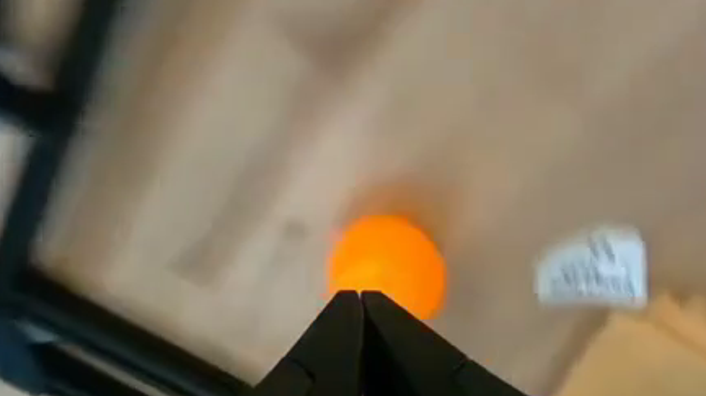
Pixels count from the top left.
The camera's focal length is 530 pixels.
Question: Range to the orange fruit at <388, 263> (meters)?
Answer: It's roughly 0.226 m from the lens.

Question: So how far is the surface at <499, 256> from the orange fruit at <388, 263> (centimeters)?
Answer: About 6.6 cm, straight-line.

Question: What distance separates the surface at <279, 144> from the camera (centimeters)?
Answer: Looks like 24.2 cm.

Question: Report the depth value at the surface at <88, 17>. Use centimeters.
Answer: I'd estimate 21.2 cm.

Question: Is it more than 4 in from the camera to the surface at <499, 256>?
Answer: Yes.

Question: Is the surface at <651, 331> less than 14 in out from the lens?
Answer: Yes.

